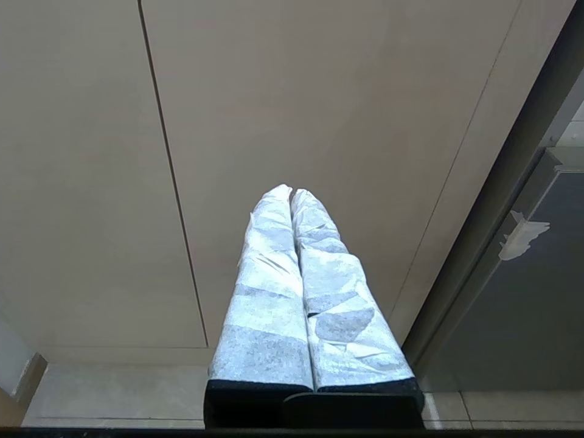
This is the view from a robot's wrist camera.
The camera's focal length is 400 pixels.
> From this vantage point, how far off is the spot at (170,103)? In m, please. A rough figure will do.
0.55 metres
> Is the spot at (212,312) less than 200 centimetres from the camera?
yes
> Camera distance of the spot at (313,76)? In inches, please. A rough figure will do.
21 inches
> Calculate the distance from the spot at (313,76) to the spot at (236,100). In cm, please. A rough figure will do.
11 centimetres
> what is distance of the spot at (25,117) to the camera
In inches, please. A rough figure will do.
21 inches
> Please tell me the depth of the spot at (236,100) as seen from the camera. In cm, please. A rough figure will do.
56 centimetres
